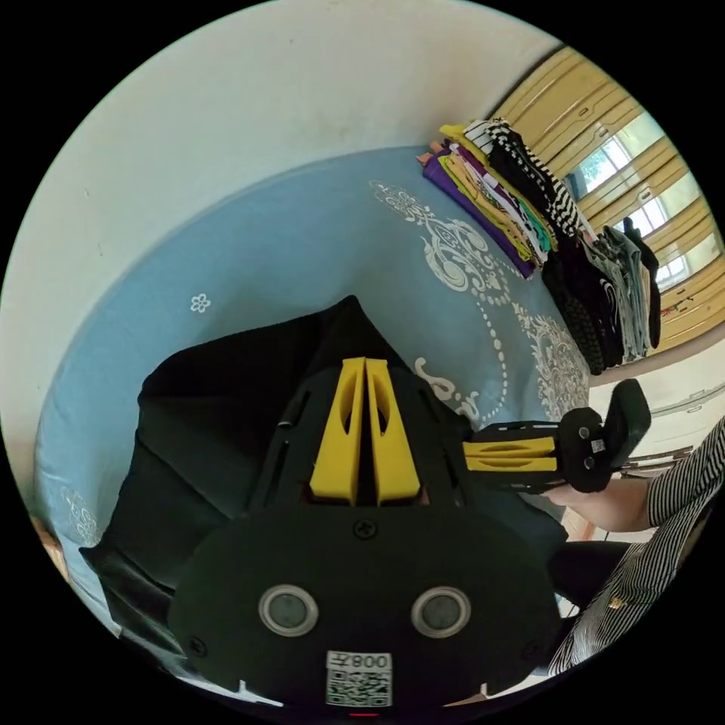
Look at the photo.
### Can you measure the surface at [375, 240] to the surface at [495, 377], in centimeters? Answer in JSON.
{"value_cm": 29.1}

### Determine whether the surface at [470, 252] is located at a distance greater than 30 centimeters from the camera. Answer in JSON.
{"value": true}

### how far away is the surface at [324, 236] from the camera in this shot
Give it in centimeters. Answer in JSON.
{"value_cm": 26.1}

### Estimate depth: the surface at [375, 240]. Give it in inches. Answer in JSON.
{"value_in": 11.5}

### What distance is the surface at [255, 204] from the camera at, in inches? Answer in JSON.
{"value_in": 9.2}

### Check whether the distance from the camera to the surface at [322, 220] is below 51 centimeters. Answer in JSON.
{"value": true}

